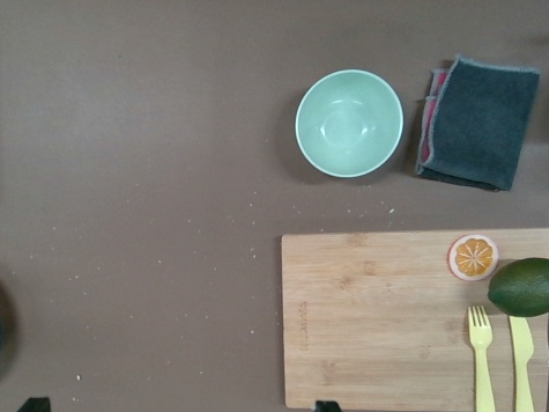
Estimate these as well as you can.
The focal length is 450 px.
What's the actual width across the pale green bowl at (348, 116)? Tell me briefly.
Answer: Looks like 11.9 centimeters.
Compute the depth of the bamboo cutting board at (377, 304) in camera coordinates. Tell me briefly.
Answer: About 57.3 centimeters.
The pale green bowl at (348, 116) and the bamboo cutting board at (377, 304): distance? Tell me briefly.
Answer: About 24.0 centimeters, straight-line.
